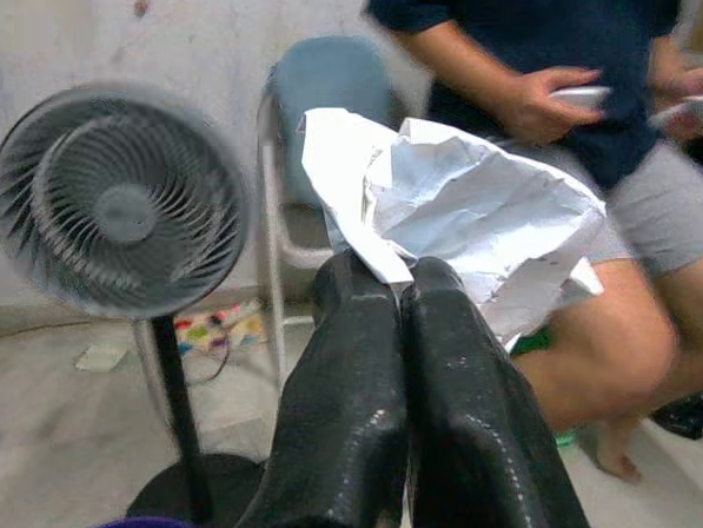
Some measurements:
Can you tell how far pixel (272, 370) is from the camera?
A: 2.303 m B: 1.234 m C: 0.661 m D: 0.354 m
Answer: B
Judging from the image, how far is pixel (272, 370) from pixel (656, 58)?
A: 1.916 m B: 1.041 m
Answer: B
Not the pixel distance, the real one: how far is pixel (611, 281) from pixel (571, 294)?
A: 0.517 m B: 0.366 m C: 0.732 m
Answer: A
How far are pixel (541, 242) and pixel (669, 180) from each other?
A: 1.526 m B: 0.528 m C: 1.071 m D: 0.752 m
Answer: D
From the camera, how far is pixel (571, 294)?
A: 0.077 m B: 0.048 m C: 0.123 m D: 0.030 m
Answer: C
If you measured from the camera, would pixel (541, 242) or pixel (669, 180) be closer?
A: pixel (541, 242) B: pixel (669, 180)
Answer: A
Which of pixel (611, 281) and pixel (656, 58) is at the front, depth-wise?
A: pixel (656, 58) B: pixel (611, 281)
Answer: B
